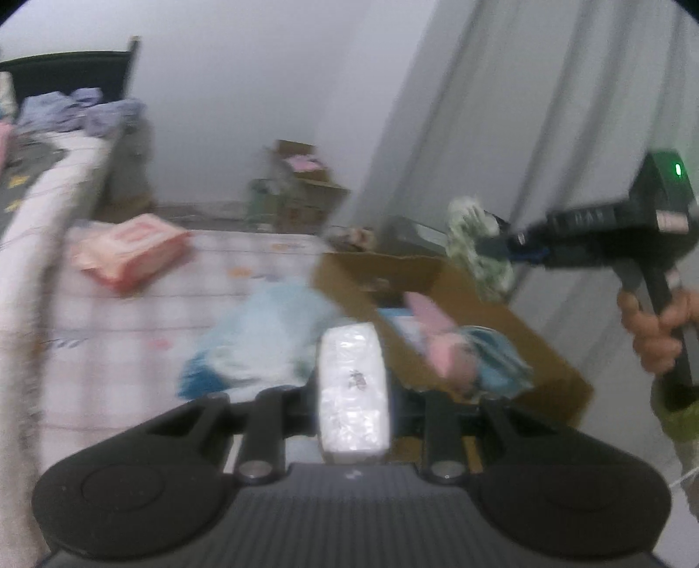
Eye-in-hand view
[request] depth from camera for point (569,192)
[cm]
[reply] 107.6
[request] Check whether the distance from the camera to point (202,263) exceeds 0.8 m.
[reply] No.
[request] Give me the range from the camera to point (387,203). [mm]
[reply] 1799
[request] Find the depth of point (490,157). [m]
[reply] 1.358
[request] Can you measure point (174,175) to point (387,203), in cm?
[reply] 126.7
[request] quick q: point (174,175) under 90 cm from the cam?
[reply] No.
